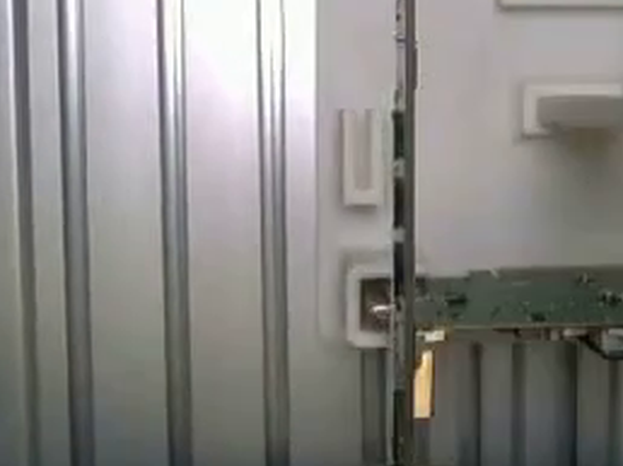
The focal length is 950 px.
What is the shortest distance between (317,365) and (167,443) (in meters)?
0.067

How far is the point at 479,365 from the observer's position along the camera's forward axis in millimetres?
391

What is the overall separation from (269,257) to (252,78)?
0.234 ft

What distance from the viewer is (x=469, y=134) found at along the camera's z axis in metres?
0.368

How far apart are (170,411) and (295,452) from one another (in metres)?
0.053

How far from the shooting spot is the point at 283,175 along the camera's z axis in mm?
379

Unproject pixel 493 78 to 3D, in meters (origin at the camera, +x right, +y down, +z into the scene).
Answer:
(0.071, -0.060, 0.365)

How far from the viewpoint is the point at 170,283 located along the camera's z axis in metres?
0.384

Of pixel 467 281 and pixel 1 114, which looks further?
pixel 1 114

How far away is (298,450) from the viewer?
1.291 ft

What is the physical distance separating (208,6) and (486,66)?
11.1 centimetres

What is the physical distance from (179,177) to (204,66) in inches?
1.77

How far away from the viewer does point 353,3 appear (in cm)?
36.4

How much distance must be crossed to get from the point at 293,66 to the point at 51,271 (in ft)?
0.411

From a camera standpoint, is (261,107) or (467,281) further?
(261,107)

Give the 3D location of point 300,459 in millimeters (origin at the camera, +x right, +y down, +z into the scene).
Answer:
(-4, 91, 394)

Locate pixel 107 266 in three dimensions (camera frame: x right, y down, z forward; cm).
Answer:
(-8.1, 1.3, 38.2)

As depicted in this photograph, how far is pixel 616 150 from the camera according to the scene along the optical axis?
36.9 centimetres

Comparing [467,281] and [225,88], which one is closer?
[467,281]

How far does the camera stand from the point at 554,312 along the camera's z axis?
1.020 feet

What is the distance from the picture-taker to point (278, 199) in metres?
0.380
